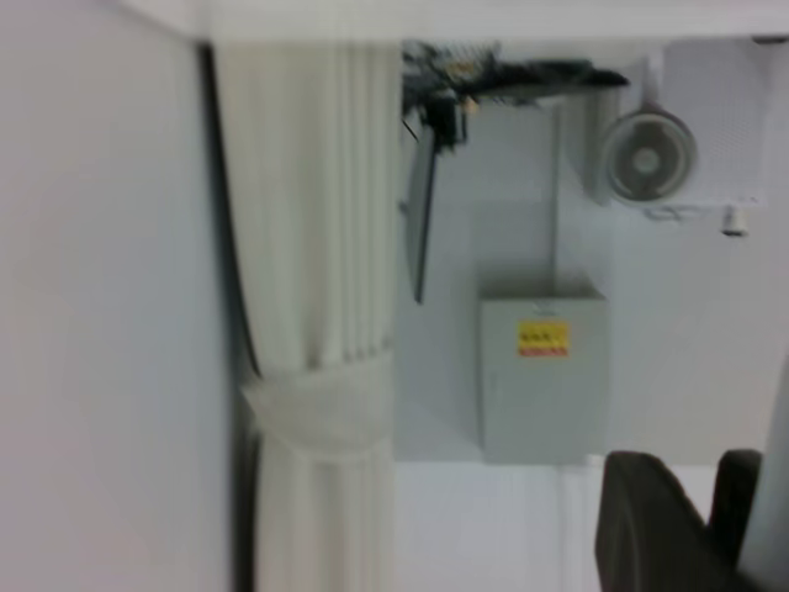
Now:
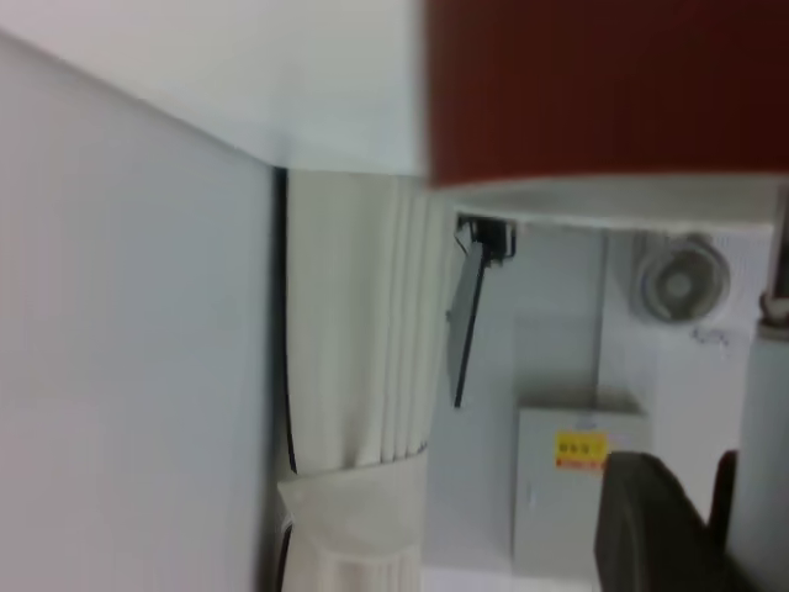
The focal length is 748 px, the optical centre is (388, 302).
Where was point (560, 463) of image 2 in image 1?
[523, 351]
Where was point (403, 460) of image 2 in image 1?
[368, 359]
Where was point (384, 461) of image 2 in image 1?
[348, 361]
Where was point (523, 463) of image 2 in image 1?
[486, 352]
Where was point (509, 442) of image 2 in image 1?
[472, 333]
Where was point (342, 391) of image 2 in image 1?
[299, 293]
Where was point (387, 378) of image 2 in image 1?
[345, 275]
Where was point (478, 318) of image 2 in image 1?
[435, 214]
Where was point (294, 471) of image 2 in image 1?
[257, 375]
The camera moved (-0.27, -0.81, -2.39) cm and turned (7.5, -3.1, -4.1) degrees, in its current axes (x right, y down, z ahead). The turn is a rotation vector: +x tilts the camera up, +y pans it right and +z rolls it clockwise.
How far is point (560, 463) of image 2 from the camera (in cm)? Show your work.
Match in image 1: (523, 351)
Lens distortion: small
With the camera's turn undone = (523, 351) rotated by (-7.5, 3.1, 4.1) degrees = (561, 463)
Disparity in x = 561 - 560 = 1 px, too small to triangulate
Depth: about 289.2 cm
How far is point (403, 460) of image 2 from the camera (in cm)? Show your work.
Match in image 1: (368, 359)
Lens distortion: small
With the camera's turn undone = (368, 359) rotated by (-7.5, 3.1, 4.1) degrees = (401, 459)
Disparity in x = 401 - 403 = -2 px, too small to triangulate
Depth: about 78.6 cm
